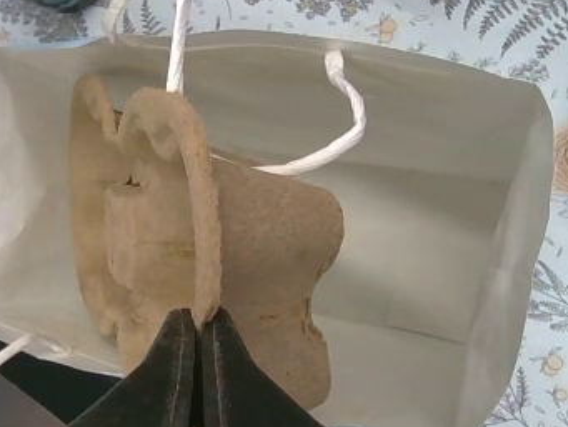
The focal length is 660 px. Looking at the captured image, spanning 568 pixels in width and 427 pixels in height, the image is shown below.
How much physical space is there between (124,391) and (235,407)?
0.018 metres

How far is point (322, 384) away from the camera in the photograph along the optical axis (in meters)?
0.179

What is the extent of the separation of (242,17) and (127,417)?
1.531ft

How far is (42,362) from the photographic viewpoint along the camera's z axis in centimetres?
56.1

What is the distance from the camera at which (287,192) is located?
0.525 ft

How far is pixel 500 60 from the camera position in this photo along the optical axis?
45.0 cm

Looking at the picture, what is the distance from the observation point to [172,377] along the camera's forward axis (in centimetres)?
9.9

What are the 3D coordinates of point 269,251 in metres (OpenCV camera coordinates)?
(-0.004, 0.009, 0.154)

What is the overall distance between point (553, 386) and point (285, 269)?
1.082ft

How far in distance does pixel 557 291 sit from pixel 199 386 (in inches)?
14.77

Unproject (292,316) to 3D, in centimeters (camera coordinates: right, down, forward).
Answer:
(0.2, 2.7, 17.3)

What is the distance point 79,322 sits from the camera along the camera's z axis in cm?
25.4

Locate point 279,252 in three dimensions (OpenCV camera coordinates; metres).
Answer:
(-0.001, 0.009, 0.156)

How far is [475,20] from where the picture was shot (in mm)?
456

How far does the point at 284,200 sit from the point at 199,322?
4.1 centimetres

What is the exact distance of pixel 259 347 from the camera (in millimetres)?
163

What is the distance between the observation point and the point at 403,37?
471 millimetres
